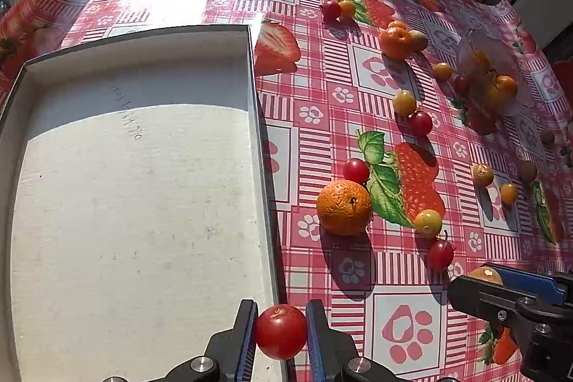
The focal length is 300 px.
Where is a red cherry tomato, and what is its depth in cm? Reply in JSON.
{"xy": [280, 327], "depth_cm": 10.2}
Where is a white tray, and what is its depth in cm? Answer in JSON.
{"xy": [124, 232], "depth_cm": 17.2}
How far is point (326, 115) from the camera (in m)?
0.22
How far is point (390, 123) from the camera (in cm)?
23.6
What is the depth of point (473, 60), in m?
0.24
